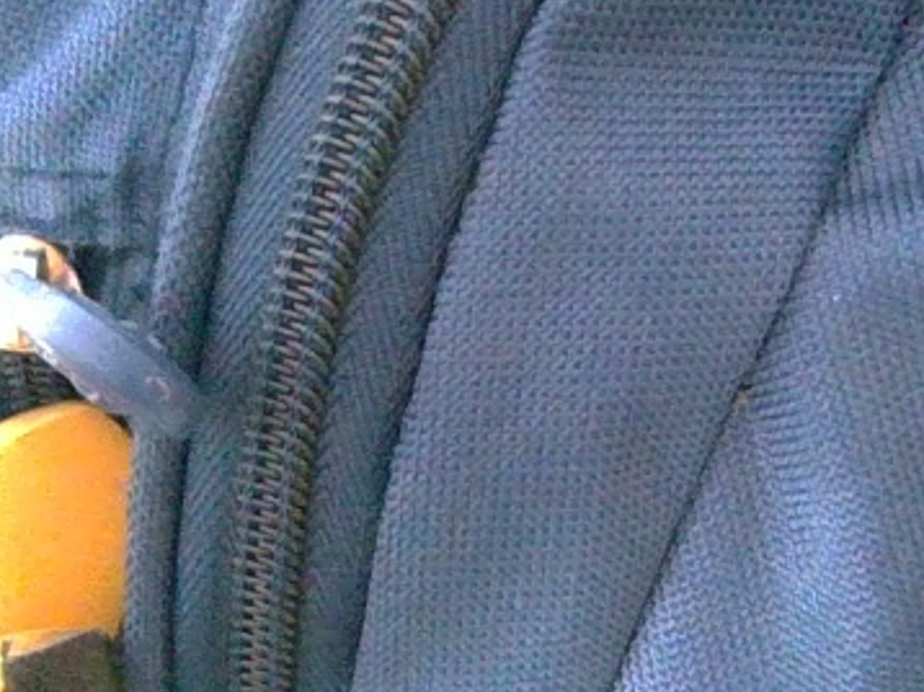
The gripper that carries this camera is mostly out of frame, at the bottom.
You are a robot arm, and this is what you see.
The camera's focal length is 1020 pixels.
Using the camera on my hand, how far up or down is the closed zipper located at (360, 218) from where I point, in inches?
1.6 inches up

